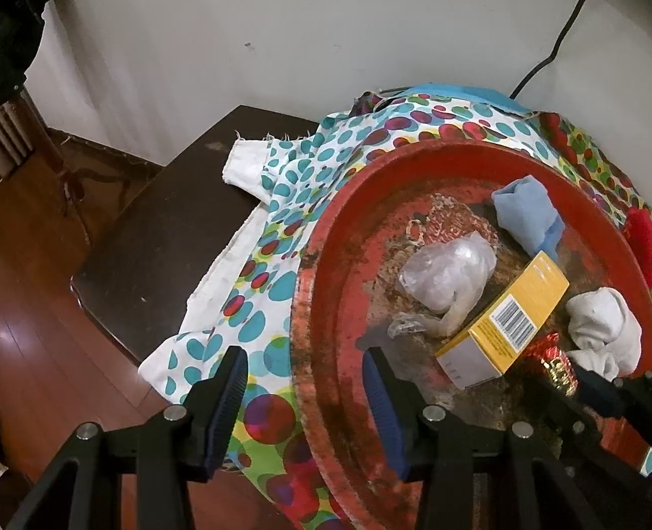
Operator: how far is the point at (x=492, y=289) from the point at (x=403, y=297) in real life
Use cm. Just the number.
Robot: 7.3
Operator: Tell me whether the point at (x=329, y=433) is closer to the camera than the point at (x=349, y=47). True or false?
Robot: true
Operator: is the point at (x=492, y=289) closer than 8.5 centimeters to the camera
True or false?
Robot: false
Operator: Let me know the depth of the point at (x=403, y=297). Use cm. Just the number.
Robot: 19.9
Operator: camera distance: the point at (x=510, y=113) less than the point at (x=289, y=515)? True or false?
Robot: false
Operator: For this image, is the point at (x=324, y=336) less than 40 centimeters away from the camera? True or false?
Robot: true
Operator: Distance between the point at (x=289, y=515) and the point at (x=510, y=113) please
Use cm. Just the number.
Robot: 43.5
